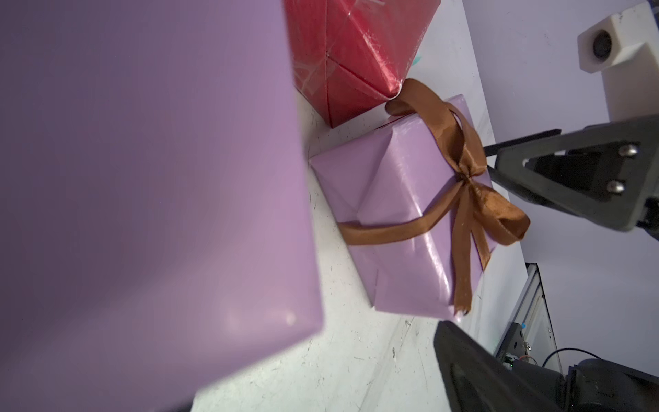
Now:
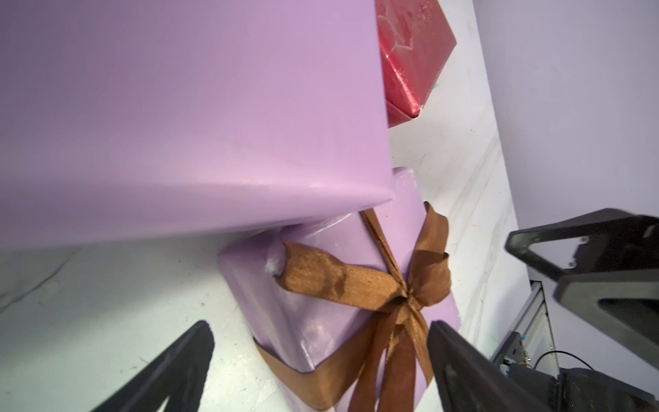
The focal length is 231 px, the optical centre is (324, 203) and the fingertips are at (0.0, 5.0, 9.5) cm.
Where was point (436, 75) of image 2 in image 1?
[417, 40]
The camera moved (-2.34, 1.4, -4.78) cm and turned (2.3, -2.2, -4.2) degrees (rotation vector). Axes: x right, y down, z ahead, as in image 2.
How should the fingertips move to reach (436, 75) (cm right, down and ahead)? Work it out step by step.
Same point in image 1: (417, 40)
Lens distortion: small
With the camera's turn undone = (417, 40) rotated by (-2.3, 2.2, 4.2) degrees = (436, 58)
Shift in y = 58 - 75 = -17 px
Pixels from centre = 58 - 203 = -145 px
Depth = (focal length × move down - pixels from centre × move ahead) / shift = (231 × 1.4 - (-145) × (-4.78)) / (-17) = (323.4 - 693.1) / (-17) = -369.7 / (-17) = 21.7 cm
Right of the camera ≈ 10.6 cm
Down from the camera ≈ -11.2 cm
Offset = (right, down, depth) - fingertips = (10.6, -11.2, 21.7) - (0.0, 5.0, 9.5) = (10.6, -16.2, 12.2) cm
Between the fingers? no
